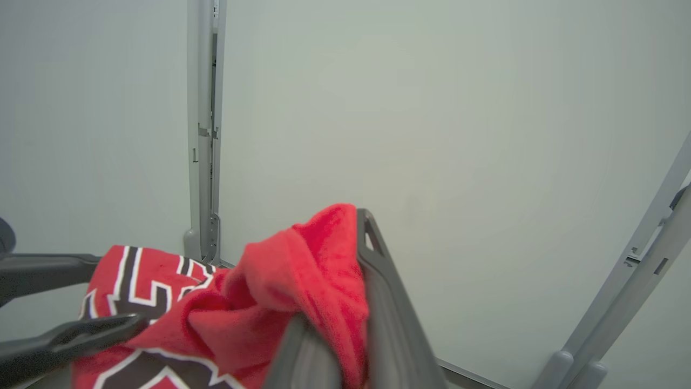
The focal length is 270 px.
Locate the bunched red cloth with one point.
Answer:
(302, 281)

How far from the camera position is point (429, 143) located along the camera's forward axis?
21.96 inches

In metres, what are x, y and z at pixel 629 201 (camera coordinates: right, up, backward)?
(0.521, -0.016, -0.458)

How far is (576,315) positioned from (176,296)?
72.5 cm

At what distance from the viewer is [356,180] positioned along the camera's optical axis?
0.64 metres

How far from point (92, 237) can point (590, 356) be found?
1.05m

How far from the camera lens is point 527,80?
468mm

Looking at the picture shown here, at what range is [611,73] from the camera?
0.42 metres

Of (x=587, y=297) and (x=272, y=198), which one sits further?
(x=272, y=198)

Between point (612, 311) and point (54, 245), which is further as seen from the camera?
point (612, 311)

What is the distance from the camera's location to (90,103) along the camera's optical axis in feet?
1.40

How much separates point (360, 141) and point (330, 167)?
0.331 feet

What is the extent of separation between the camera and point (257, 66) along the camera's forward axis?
0.65 m

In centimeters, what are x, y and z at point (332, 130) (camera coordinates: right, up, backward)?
(-2.8, 14.8, -62.5)

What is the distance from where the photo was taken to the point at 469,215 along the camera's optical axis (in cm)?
56.5

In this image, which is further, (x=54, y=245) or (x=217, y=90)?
(x=217, y=90)

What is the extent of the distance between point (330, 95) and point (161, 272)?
1.753 feet

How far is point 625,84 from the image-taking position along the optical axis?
1.373ft
